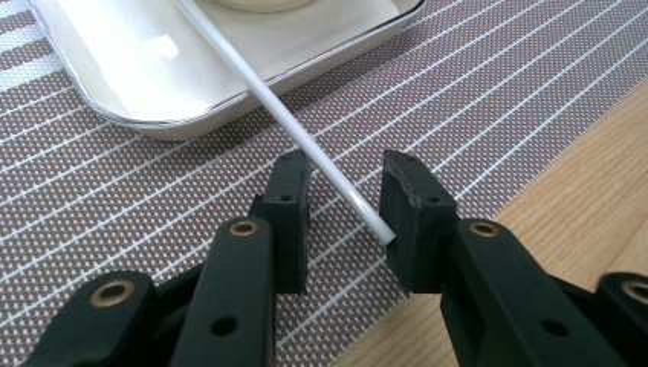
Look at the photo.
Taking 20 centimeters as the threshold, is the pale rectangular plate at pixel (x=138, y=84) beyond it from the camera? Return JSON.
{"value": false}
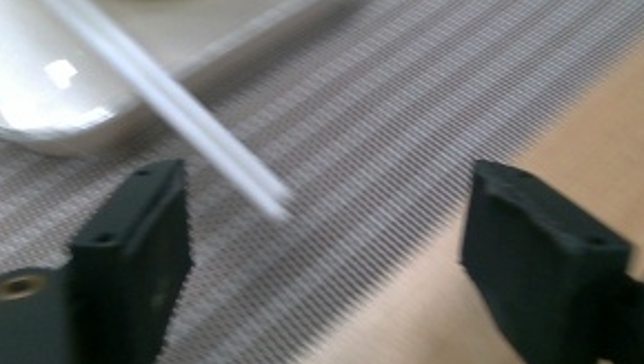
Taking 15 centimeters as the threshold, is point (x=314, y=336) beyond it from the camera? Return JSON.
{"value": false}
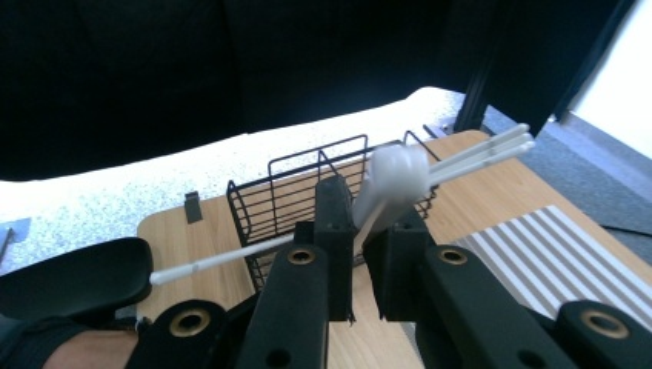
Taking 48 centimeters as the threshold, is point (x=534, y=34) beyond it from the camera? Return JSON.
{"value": true}
